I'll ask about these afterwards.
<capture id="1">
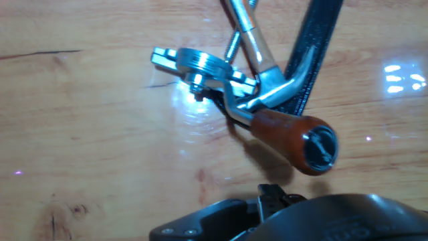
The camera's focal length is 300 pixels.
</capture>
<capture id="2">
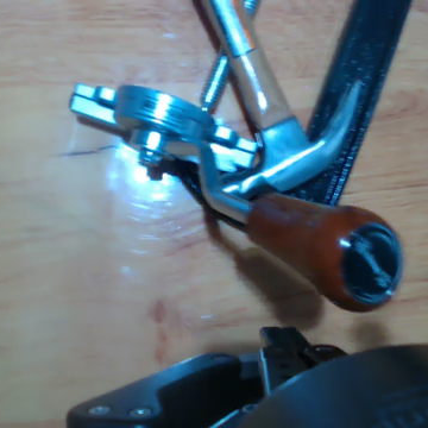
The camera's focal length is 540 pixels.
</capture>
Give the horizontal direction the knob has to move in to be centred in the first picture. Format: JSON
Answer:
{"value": "left"}
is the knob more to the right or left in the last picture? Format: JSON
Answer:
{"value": "right"}
